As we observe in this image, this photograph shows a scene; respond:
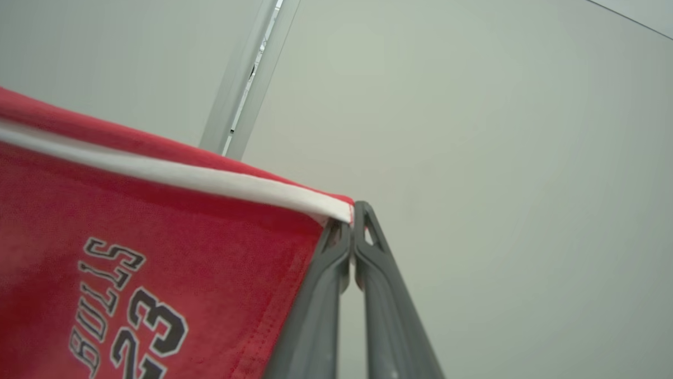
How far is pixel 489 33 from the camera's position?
19.91 inches

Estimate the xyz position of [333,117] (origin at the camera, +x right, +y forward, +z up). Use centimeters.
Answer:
(-0.5, 51.1, 13.3)

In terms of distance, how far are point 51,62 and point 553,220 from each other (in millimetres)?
1003

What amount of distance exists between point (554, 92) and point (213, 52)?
0.65 meters

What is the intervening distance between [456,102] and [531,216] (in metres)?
0.25

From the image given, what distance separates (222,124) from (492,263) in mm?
557

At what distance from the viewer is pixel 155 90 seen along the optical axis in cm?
51.3

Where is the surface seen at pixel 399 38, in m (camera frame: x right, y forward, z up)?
(0.118, 0.511, 0.284)

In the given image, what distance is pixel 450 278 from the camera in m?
0.49

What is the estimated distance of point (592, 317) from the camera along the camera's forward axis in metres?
0.49

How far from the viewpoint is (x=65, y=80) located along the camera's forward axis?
0.51m

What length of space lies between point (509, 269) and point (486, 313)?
9.0cm

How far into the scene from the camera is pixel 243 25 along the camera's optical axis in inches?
20.44

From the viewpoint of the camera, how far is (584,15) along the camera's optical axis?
49.5 cm

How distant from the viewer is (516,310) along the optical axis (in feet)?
1.61

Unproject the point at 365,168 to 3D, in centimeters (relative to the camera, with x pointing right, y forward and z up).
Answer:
(5.4, 50.6, 3.9)

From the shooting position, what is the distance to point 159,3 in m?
0.52

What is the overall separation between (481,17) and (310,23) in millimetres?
326
